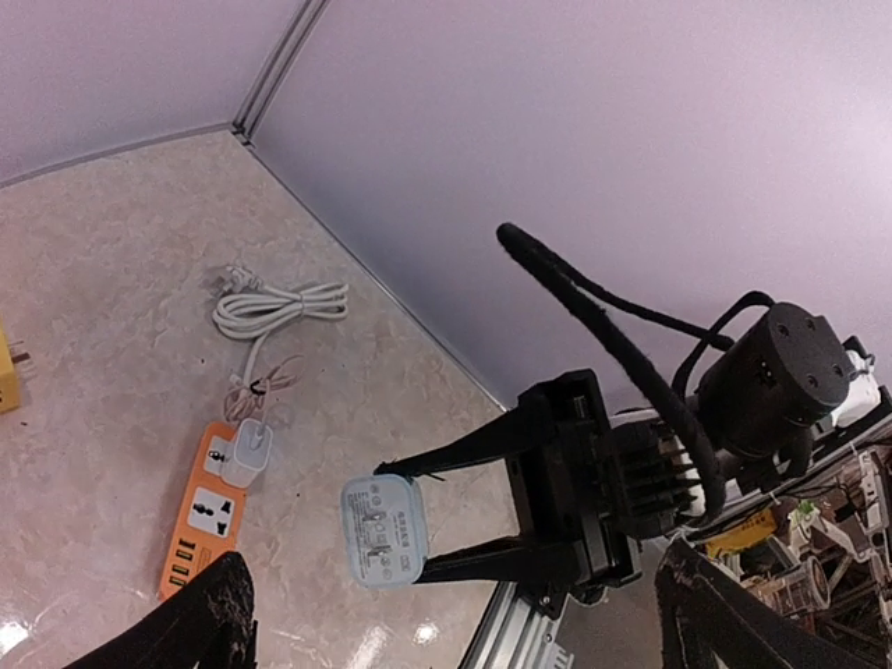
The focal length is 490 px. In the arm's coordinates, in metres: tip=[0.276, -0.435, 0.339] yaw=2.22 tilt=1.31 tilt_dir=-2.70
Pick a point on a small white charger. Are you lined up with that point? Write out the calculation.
Small white charger: pixel (251, 453)
Going straight down, the gripper lands at: (191, 655)
Error right in the picture ≈ 0.002 m
Error up in the picture ≈ 0.154 m
Picture right, in the arm's axes = (cos(yaw), sin(yaw)) = (cos(2.22), sin(2.22)) = (-0.605, 0.797)
Picture up, in the arm's axes = (-sin(yaw), cos(yaw)) = (-0.797, -0.605)
Move = error right · picture right + error up · picture up = 0.002 · (-0.605, 0.797) + 0.154 · (-0.797, -0.605) = (-0.124, -0.092) m
Goal = tip + move = (0.276, -0.435) + (-0.124, -0.092) = (0.152, -0.527) m
Length of the move = √((-0.124)² + (-0.092)²) = 0.154 m
Lined up (within 0.02 m)? 0.154 ≥ 0.02, so no
